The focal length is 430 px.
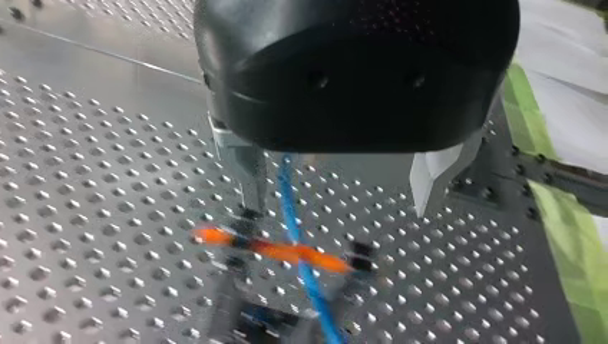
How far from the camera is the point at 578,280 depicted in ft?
1.13

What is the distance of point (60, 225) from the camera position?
0.26 m

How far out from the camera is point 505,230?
363 millimetres

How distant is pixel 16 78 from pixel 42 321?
8.55 inches

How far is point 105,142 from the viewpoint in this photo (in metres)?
0.32

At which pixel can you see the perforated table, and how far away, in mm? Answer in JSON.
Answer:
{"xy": [88, 164], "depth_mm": 302}

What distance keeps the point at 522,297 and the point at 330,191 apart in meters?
0.16

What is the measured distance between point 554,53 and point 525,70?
128 mm

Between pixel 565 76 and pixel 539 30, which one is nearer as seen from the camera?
pixel 565 76

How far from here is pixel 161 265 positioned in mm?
263

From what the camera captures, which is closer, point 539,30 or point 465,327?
point 465,327

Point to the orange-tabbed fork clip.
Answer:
(277,251)

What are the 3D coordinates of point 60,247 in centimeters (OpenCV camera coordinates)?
(-14.5, 3.6, 25.5)

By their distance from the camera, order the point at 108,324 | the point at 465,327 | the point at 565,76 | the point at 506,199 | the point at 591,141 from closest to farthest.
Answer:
the point at 108,324, the point at 465,327, the point at 506,199, the point at 591,141, the point at 565,76

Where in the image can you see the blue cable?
[287, 188]

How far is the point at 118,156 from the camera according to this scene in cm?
31.4

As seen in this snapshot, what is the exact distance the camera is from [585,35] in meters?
0.80

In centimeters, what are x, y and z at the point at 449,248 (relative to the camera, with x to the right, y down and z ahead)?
(10.7, 4.8, 33.4)

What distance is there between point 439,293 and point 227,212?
0.16 meters

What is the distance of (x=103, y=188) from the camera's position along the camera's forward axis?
291 mm
